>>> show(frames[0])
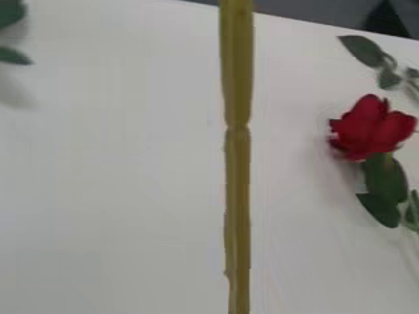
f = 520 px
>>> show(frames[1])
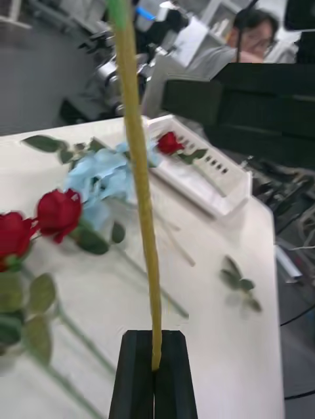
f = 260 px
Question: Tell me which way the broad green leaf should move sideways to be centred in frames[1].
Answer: Right.

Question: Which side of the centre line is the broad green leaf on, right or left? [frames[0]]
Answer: Right.

